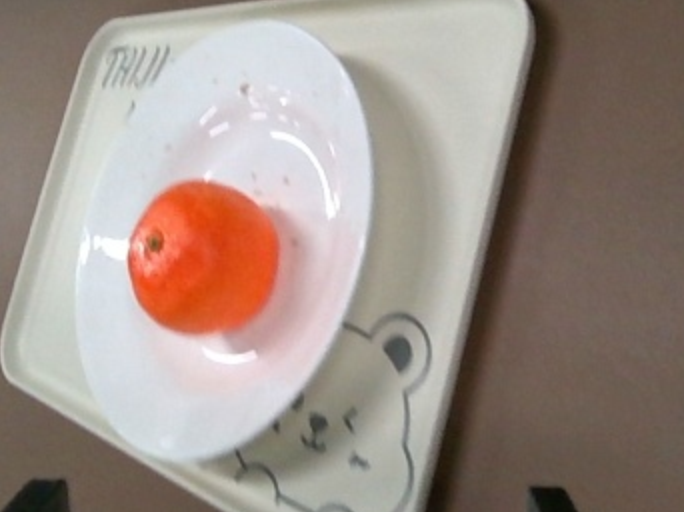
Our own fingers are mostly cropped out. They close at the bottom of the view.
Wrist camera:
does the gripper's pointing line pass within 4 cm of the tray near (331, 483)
no
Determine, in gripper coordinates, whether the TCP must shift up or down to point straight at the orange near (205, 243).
In the gripper frame, pointing straight at the orange near (205, 243) requires the gripper to move up.
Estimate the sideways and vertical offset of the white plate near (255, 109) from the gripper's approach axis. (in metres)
It's 0.041 m to the left and 0.090 m up.
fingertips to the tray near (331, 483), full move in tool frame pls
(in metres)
Using the gripper's own axes, the move from the fingertips to the tray near (331, 483) is 0.002 m to the right, 0.077 m down and 0.173 m forward.
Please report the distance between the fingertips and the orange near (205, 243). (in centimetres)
Looks like 21.2 cm.
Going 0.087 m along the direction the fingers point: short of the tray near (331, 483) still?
yes
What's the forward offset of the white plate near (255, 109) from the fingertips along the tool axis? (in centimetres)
27.4 cm along the approach axis.
